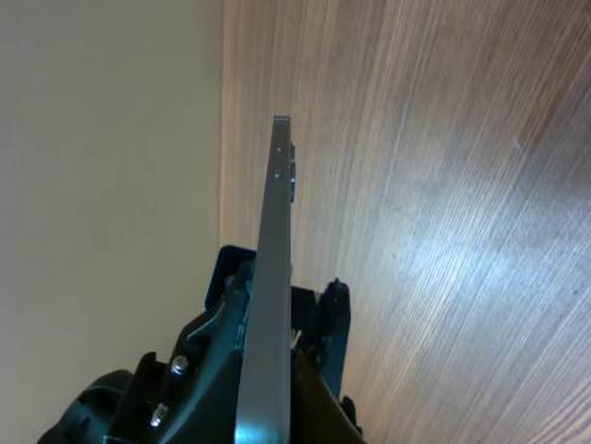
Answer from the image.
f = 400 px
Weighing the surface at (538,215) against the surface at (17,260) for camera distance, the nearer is the surface at (538,215).
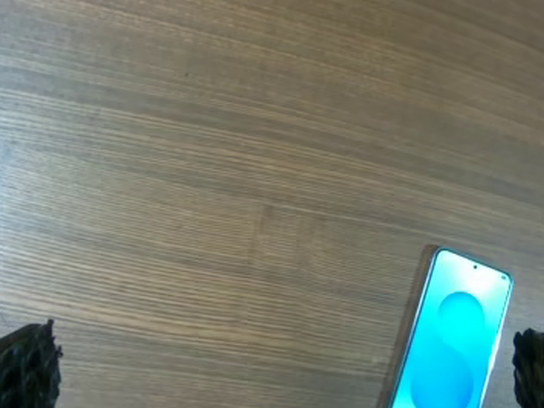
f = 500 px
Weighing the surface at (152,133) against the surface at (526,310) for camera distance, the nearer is the surface at (152,133).
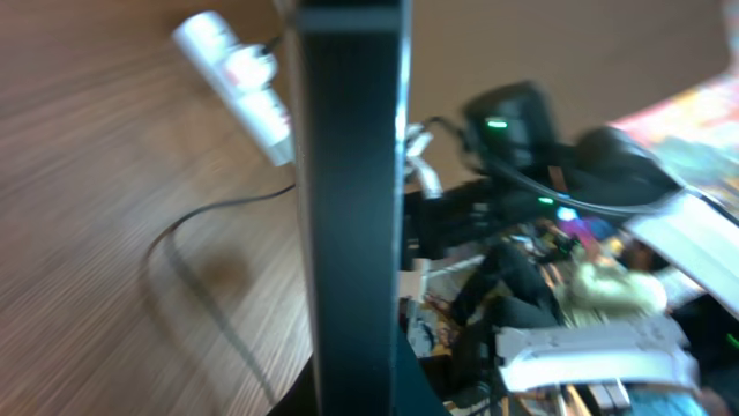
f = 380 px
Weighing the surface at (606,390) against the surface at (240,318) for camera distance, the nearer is the surface at (240,318).
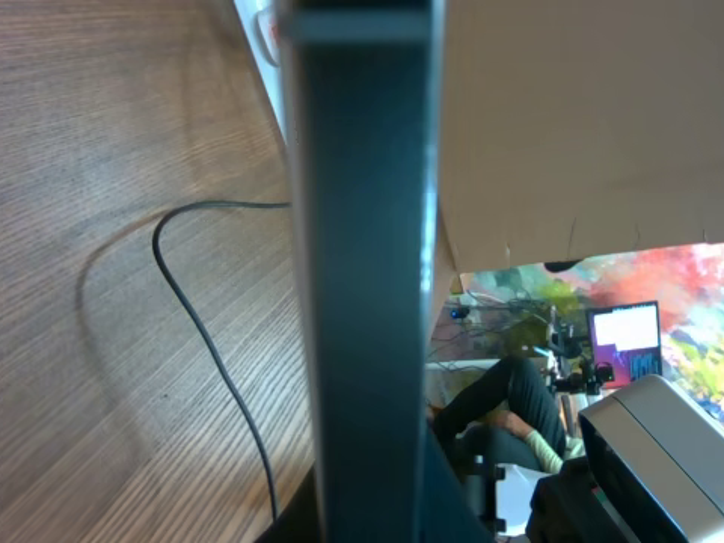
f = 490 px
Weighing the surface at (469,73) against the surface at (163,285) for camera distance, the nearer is the surface at (163,285).
